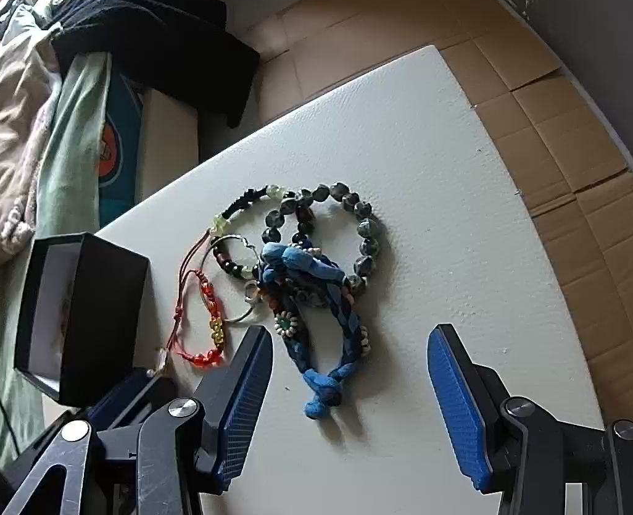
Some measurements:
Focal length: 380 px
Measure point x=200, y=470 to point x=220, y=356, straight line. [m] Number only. 0.154
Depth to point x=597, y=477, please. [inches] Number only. 2.1
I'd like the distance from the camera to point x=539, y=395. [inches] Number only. 5.2
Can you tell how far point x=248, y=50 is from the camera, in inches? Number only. 37.3
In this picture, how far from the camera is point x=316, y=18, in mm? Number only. 964
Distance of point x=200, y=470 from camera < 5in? yep
